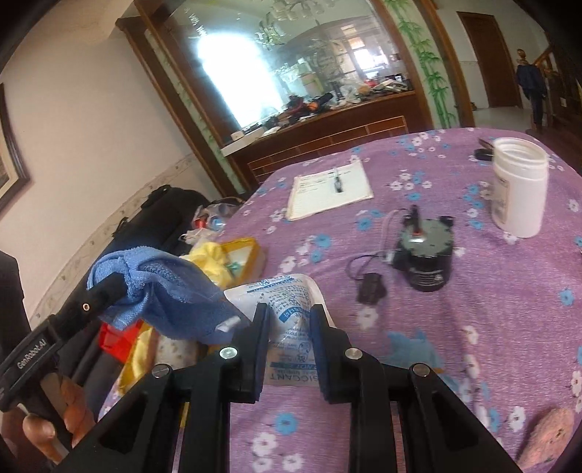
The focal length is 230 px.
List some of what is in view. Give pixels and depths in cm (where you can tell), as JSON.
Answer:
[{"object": "pen", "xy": [340, 184], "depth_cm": 46.6}, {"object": "black motor", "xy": [424, 254], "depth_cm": 17.9}, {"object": "white desiccant pouch", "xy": [286, 302], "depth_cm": 12.0}, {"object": "white jar", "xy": [518, 188]}]

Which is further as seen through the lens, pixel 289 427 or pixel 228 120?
pixel 228 120

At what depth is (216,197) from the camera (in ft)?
5.83

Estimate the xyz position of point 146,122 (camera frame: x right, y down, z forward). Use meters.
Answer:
(-1.098, -0.902, 1.316)

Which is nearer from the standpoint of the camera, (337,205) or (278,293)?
(278,293)

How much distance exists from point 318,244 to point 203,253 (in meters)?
0.19

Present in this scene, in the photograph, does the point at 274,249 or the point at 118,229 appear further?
the point at 118,229

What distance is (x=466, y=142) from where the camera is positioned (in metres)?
0.39

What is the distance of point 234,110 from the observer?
1.40 m

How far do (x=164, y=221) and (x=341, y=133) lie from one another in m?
1.12

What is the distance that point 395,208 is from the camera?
1.096ft

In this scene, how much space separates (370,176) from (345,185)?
5.8 centimetres

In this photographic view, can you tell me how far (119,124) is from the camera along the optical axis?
1120mm

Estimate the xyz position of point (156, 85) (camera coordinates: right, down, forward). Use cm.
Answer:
(-96.4, -112.5, 115.5)

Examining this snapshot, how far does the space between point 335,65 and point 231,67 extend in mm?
687

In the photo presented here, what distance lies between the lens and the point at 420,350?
0.520 feet

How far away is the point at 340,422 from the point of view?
137 millimetres

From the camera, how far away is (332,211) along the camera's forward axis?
405mm
